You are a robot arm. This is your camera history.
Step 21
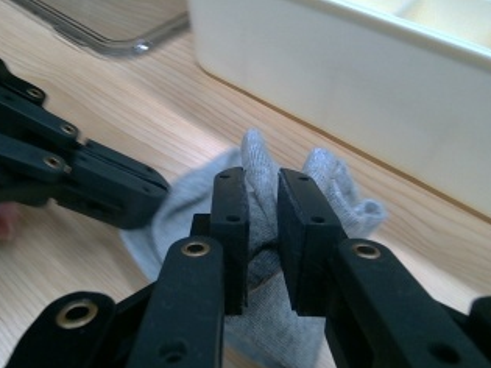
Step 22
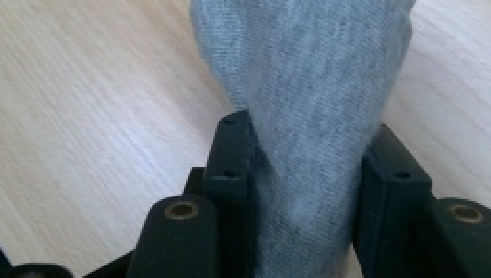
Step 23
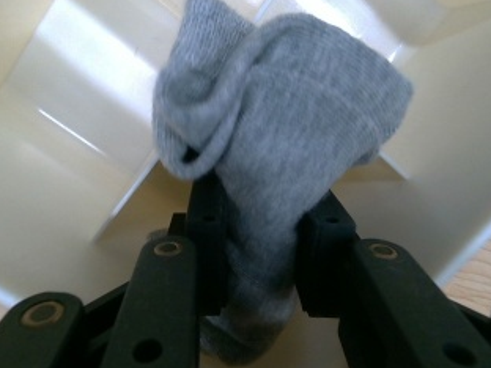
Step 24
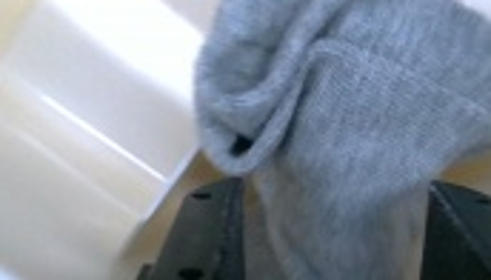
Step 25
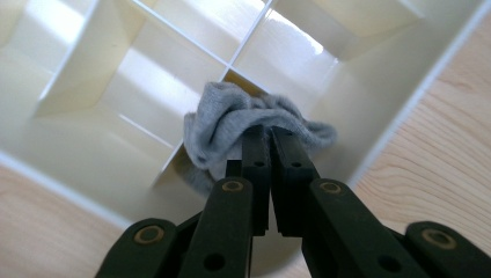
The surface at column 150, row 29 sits 14.7 cm from the camera.
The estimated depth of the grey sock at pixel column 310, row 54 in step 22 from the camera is 7.8 cm.
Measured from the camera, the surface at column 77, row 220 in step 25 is 16.7 cm away.
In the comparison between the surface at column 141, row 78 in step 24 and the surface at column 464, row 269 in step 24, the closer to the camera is the surface at column 464, row 269 in step 24.
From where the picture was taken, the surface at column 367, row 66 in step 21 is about 15.6 cm away.
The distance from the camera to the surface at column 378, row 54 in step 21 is 14.9 cm.
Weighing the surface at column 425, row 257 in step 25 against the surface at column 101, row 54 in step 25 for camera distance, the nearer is the surface at column 425, row 257 in step 25.
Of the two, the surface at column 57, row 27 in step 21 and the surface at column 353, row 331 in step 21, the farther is the surface at column 57, row 27 in step 21.
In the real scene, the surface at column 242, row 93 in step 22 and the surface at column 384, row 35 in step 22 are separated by 3.4 cm, point to point.
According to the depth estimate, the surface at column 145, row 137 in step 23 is 13.0 cm from the camera.
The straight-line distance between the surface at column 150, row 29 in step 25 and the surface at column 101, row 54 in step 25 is 3.4 cm.
